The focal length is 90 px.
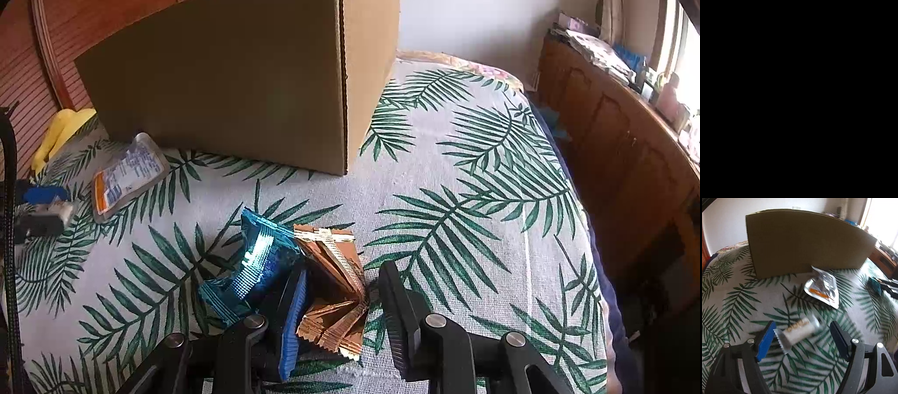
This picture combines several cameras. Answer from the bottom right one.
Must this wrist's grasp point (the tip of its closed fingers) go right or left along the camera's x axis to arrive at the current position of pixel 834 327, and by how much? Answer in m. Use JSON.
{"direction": "right", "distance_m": 0.034}

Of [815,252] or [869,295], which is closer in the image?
[815,252]

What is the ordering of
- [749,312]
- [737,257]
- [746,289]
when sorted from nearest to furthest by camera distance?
[749,312] < [746,289] < [737,257]

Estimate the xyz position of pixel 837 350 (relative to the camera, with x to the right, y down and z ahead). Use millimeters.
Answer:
(53, 78, 108)

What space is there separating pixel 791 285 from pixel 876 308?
0.204m

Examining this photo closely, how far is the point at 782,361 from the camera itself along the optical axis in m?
0.094

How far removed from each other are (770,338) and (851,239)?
22.2cm

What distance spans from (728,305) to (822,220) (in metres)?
0.208

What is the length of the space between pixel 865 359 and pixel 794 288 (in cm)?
17.7

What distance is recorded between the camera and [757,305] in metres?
0.137

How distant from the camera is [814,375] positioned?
0.085 meters

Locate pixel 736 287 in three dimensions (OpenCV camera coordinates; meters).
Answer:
(-0.125, -0.017, 0.151)

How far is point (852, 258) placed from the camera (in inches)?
7.90

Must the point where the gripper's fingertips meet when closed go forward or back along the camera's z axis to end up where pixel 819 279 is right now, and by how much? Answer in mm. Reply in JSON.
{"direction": "forward", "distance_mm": 33}

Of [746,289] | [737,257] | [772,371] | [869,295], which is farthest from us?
[737,257]

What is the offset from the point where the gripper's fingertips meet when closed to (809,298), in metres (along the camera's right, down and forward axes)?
(0.011, -0.033, 0.027)

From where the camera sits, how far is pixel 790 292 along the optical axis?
16.0 cm

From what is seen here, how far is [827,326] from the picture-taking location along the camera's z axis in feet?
0.429

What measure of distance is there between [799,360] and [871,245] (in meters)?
0.307

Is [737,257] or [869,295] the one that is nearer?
[869,295]

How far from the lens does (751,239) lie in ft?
0.322

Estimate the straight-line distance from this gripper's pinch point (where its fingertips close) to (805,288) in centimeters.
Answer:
5.2

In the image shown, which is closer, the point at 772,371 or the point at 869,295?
the point at 772,371

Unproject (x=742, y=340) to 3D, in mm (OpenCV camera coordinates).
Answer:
(-82, 61, 101)

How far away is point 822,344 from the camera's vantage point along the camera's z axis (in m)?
0.114

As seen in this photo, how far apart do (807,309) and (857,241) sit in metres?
0.186

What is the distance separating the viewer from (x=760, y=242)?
10.9 centimetres
